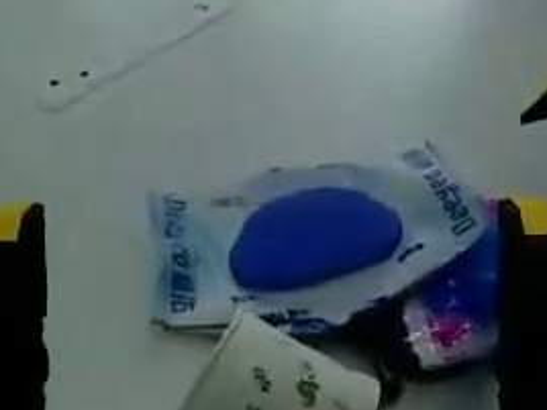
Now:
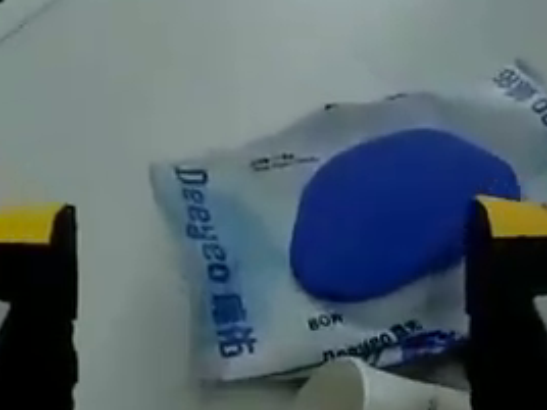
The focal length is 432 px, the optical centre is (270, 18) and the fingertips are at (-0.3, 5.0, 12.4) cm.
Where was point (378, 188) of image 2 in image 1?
[296, 221]
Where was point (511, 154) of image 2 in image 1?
[402, 207]
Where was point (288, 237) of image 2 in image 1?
[230, 248]
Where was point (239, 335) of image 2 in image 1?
[186, 300]
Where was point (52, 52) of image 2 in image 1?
[93, 121]
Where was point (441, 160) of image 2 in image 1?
[349, 207]
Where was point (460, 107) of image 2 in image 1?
[372, 173]
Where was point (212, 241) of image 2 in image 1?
[179, 241]
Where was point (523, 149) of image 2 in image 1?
[412, 204]
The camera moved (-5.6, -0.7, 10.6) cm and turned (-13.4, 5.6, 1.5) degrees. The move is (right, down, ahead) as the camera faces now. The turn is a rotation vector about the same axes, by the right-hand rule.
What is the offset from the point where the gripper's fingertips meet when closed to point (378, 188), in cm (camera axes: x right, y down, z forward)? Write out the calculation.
In image 1: (296, 221)
Lens distortion: large, but it has little effect on this depth
Corrected for the turn = (296, 221) rotated by (13.4, -5.6, -1.5) degrees = (257, 108)
Shift in x = 257 − 378 = -121 px
Pixels from centre = 257 − 270 = -13 px
Depth = (focal length × move right − pixels from centre × move ahead) ÷ shift = (432 × (-5.6) − (-13) × 10.6) ÷ (-121) = (-2419.2 − (-137.8)) ÷ (-121) = -2281.4 ÷ (-121) = 18.9 cm
Right of the camera ≈ 5.1 cm
Down from the camera ≈ 8.0 cm
Offset = (right, down, depth) − fingertips = (5.1, 8.0, 18.9) − (-0.3, 5.0, 12.4) = (5.4, 3.0, 6.5) cm
Between the fingers? no
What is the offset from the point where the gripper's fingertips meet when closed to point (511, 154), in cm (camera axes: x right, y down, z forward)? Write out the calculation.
In image 1: (402, 207)
Lens distortion: too large to triangulate
Depth ≈ 18.5 cm
Right of the camera ≈ 12.1 cm
Down from the camera ≈ 6.8 cm
Offset = (right, down, depth) − fingertips = (12.1, 6.8, 18.5) − (-0.3, 5.0, 12.4) = (12.4, 1.8, 6.1) cm
Between the fingers? no
